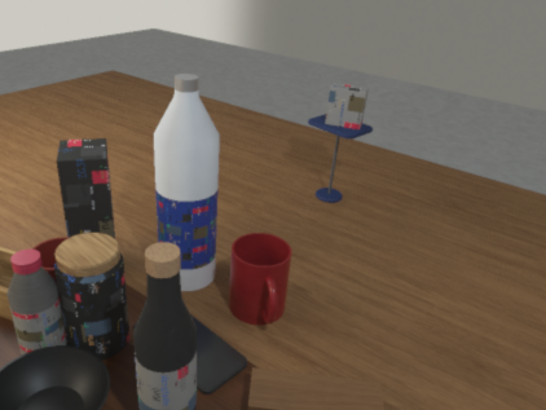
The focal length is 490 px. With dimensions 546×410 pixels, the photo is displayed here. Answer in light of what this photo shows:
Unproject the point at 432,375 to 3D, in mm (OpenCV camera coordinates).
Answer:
(201, 217, 627)

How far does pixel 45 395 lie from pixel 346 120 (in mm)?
667

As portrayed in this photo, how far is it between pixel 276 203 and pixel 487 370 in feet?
1.588

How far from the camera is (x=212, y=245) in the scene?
715mm

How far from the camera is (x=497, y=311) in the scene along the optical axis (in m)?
0.751

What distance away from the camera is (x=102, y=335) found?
56.9 centimetres

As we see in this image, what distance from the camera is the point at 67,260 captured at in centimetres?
52.6

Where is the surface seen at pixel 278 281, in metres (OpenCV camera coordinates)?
(0.007, 0.102, 0.648)

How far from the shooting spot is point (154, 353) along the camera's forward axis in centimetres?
43.4

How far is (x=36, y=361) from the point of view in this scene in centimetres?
54.8

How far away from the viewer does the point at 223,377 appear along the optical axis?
0.581m

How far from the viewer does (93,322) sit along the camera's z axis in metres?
0.555

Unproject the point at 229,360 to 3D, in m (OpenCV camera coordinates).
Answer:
(-0.055, 0.195, 0.604)

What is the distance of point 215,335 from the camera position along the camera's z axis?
63.8 centimetres
